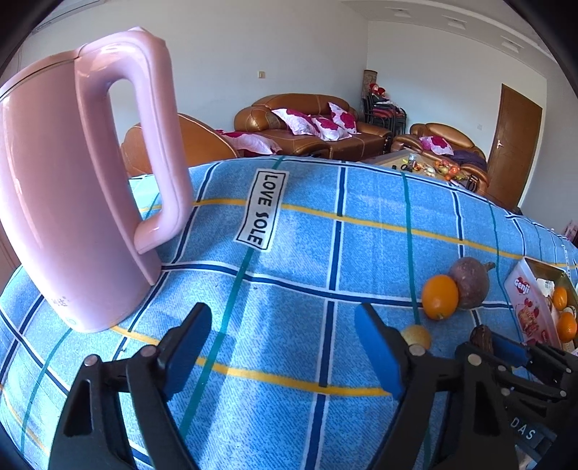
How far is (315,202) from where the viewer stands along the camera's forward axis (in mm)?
219

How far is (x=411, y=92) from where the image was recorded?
2.649m

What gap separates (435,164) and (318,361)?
2.013 m

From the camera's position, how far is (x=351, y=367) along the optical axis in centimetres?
12.9

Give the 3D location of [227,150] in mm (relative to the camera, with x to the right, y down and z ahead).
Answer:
(-224, -392, 815)

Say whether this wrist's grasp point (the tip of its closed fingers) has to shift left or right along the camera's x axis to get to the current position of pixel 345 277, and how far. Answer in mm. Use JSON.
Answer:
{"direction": "right", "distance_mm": 55}

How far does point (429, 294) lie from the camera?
151 millimetres

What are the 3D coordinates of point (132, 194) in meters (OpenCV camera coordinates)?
(-0.125, -0.044, 0.149)

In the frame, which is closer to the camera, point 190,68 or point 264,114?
point 190,68

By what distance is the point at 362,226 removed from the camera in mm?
209

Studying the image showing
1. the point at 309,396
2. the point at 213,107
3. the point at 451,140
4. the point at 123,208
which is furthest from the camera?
the point at 451,140

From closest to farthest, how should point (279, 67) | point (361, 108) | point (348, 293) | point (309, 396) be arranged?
1. point (309, 396)
2. point (348, 293)
3. point (279, 67)
4. point (361, 108)

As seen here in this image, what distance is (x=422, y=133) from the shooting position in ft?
8.532

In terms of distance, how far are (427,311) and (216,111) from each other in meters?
2.333

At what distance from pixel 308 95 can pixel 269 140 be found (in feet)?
5.303

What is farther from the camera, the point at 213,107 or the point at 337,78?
the point at 337,78

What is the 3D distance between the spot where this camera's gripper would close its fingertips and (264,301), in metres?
0.034

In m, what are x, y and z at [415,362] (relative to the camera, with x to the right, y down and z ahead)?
(0.049, 0.043, 0.063)

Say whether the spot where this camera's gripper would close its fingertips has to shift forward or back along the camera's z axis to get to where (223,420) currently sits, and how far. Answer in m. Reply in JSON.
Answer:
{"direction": "back", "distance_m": 0.034}

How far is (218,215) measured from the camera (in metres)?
0.221

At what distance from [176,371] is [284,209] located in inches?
6.92

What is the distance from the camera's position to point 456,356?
0.116m

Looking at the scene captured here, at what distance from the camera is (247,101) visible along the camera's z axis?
200.4 cm

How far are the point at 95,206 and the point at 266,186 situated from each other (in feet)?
0.546

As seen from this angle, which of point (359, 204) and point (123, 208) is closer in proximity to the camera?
point (123, 208)

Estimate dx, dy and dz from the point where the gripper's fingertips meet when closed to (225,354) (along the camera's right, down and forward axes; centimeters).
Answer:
(-3.8, 3.6, 0.2)

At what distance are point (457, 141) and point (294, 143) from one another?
2.769 metres
